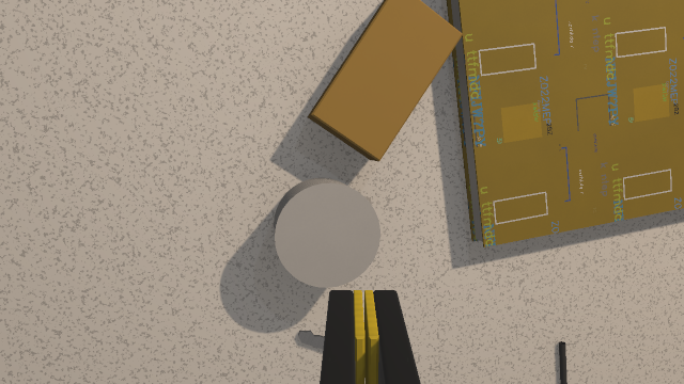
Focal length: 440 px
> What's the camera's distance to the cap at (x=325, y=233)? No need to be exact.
20 centimeters.
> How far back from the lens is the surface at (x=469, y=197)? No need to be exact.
24 centimeters.
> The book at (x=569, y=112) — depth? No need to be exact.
23 centimeters.
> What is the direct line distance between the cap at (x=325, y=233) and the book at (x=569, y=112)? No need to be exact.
15 centimeters.
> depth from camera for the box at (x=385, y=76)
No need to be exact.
20 centimeters.
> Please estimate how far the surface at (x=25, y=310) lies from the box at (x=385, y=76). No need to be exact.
21 centimeters.
